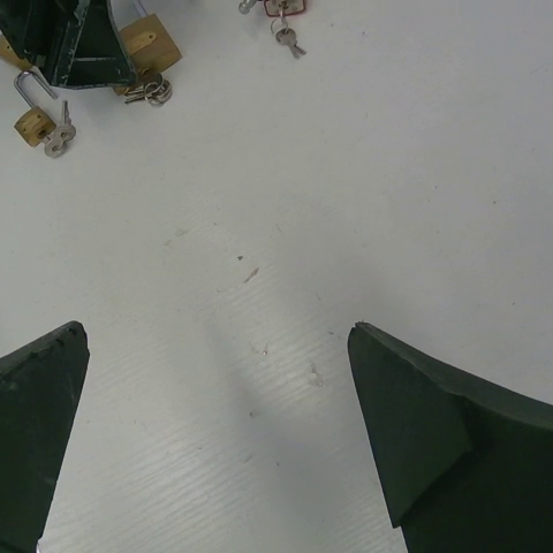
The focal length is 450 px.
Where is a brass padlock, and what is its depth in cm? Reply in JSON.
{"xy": [153, 51], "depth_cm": 38.6}
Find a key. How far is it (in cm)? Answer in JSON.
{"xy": [286, 37], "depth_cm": 37.2}
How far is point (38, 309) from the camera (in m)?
0.370
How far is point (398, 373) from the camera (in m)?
0.110
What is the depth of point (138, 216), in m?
0.368
